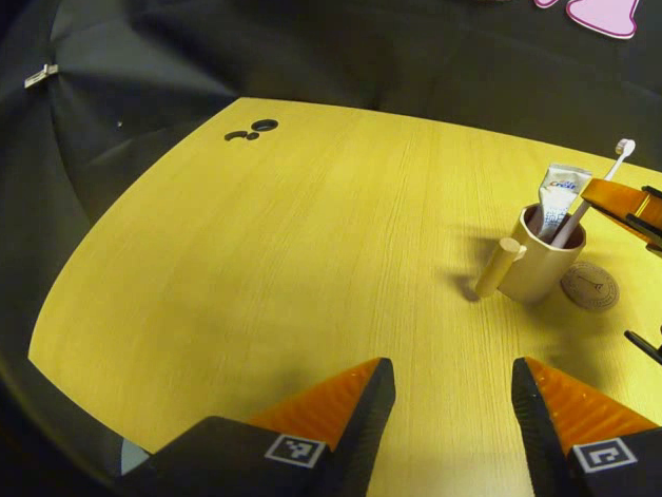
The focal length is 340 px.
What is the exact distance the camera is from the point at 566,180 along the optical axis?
250 mm

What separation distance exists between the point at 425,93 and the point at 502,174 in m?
0.242

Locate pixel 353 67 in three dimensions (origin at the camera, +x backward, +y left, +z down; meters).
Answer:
(-0.570, -0.016, -0.391)

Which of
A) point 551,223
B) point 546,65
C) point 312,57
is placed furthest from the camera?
point 312,57

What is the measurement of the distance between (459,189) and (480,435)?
40.8 centimetres

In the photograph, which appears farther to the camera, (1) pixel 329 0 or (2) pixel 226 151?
(2) pixel 226 151

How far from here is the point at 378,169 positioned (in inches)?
21.31

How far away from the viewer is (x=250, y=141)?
0.610 meters

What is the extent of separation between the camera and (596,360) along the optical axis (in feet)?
0.906

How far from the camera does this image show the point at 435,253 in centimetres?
41.2

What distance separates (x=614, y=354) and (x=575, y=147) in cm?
54.3

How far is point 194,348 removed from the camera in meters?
0.337

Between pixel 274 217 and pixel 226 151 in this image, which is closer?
pixel 274 217

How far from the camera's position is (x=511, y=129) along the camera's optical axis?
0.588m

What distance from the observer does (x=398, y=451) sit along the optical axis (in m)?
0.253

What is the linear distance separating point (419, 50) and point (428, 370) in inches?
22.78

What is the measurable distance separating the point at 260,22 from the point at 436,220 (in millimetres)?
540

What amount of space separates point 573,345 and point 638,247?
276mm

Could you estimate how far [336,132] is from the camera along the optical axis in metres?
0.625

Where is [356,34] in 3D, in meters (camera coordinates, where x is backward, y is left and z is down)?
(-0.502, -0.009, -0.431)

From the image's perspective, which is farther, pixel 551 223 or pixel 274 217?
pixel 274 217

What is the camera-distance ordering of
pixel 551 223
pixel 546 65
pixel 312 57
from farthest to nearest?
1. pixel 312 57
2. pixel 546 65
3. pixel 551 223

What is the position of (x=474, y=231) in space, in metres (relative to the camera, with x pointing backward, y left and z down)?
(-0.436, -0.198, -0.025)
